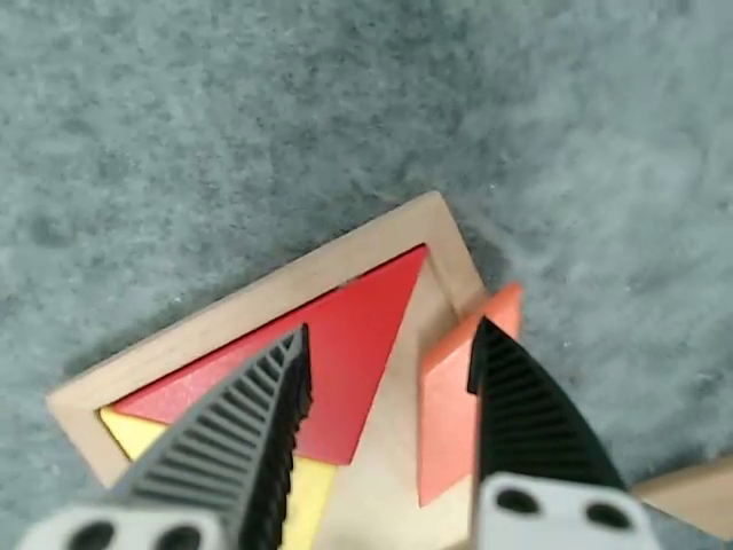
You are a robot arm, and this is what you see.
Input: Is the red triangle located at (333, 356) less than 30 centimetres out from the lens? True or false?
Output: true
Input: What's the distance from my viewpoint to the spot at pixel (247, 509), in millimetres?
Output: 75 millimetres
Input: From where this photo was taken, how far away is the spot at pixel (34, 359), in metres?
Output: 0.146 metres
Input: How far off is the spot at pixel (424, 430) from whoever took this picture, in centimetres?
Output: 14.5 centimetres
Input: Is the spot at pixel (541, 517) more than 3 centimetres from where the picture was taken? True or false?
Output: true
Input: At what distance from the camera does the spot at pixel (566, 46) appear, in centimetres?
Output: 12.3 centimetres
